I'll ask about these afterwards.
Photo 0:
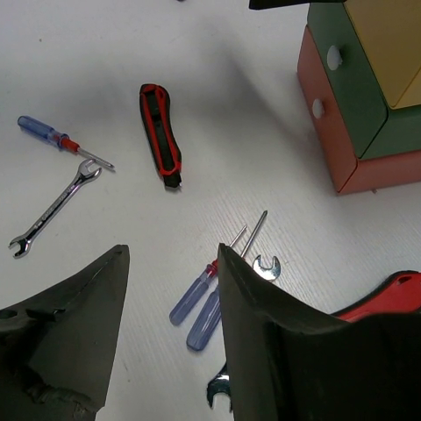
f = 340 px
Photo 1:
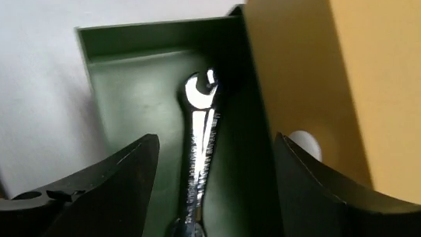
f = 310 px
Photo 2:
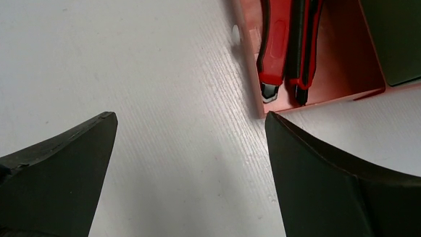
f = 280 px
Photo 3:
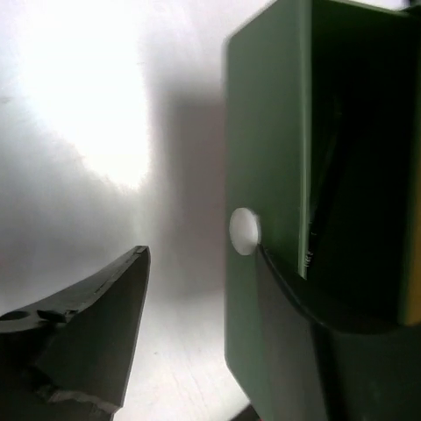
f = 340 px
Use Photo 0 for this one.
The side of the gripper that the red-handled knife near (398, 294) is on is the right.
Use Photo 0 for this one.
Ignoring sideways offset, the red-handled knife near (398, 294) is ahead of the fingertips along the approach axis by 6.4 centimetres.
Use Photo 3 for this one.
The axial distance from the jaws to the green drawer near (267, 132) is 3.1 centimetres.
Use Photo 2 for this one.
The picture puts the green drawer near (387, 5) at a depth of 21.8 centimetres.
